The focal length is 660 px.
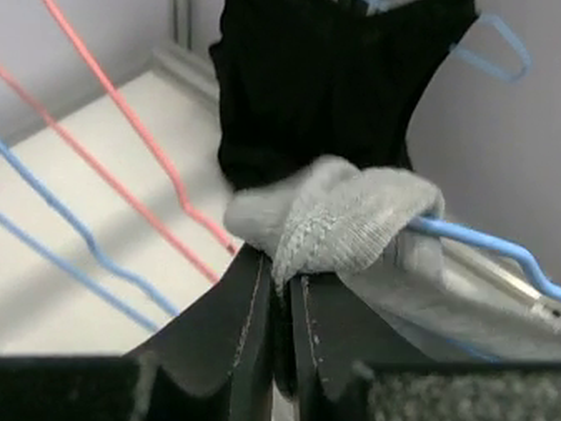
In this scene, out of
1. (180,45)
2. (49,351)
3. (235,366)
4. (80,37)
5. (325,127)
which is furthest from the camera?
(180,45)

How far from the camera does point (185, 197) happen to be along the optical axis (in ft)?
2.58

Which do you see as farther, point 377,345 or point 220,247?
point 220,247

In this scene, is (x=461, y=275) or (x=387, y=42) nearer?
(x=387, y=42)

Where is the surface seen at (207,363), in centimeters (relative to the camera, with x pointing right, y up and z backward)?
(-0.8, -1.7, -7.6)

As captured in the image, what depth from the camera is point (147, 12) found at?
36.22 inches

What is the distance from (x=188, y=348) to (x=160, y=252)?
26.52 inches

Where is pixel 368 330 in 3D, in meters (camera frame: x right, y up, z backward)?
(0.012, -0.016, -0.088)

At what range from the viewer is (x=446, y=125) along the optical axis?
738 millimetres

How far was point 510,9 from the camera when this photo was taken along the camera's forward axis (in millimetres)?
601

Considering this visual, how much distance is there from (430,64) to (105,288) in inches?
15.99

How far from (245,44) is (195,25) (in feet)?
0.94

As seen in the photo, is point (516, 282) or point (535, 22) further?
point (516, 282)

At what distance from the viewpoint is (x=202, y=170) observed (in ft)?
2.72

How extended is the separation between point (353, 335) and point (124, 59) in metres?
0.91

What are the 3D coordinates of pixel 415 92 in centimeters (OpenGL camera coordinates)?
(12.5, 11.0, -59.9)

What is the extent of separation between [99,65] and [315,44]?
389 millimetres

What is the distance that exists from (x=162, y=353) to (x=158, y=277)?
2.150ft

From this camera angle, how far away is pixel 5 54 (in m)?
0.77

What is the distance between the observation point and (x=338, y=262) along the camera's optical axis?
0.12 m

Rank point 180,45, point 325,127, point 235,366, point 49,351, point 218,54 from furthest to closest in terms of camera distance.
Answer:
point 180,45 → point 218,54 → point 325,127 → point 49,351 → point 235,366

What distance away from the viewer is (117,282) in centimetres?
71.2

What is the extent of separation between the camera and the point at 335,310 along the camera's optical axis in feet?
0.32
